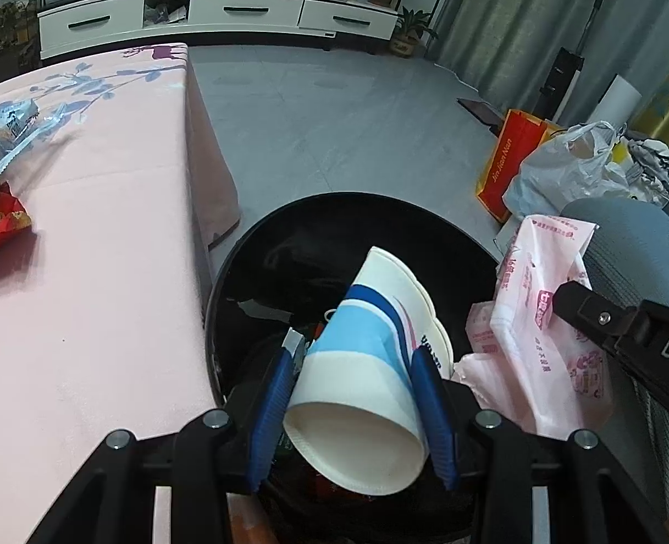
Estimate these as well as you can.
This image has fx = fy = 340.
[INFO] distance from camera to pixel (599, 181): 598 millimeters
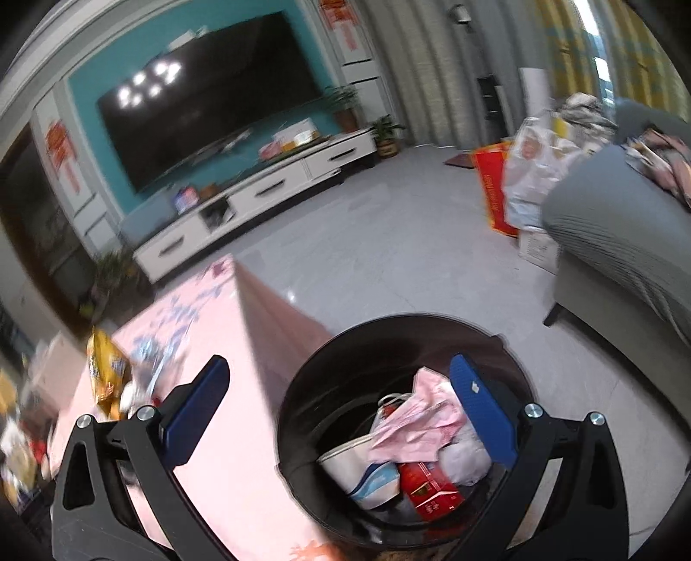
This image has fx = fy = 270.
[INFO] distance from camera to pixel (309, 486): 188 millimeters
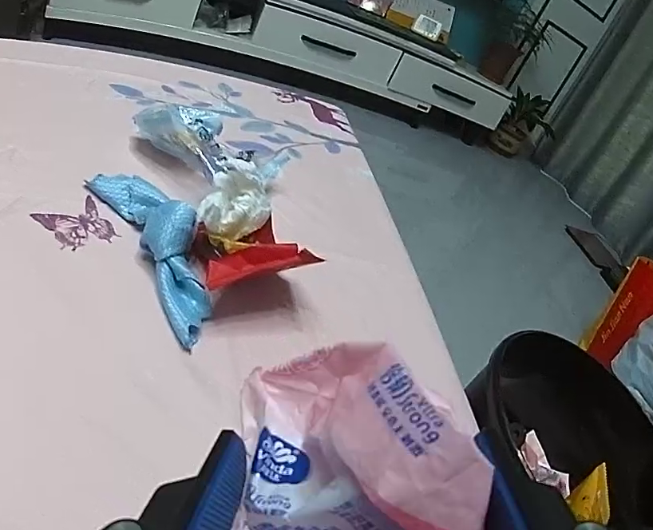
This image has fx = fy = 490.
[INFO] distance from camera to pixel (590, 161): 2362 millimeters
